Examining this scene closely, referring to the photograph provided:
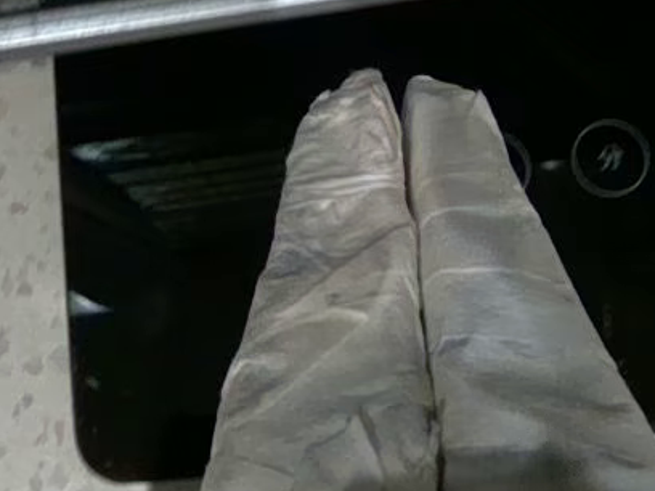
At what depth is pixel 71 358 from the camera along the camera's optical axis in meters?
0.17

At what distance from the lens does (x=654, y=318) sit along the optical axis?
0.17 m

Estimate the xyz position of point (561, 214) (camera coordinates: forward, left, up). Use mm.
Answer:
(168, -37, 5)

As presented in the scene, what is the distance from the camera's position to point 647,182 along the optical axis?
0.549 feet

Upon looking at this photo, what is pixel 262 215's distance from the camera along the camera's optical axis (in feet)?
0.56

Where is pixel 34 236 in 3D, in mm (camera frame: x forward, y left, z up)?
(176, 49, 2)

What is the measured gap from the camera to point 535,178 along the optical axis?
16.8 cm

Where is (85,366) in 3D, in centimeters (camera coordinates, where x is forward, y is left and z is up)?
(17.0, 3.9, -1.9)

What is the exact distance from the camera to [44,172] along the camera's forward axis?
6.95 inches

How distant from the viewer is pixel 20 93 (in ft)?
0.58

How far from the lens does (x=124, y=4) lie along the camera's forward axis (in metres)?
0.14

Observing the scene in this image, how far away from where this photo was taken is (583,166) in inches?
6.60

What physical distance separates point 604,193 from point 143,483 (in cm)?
8.7
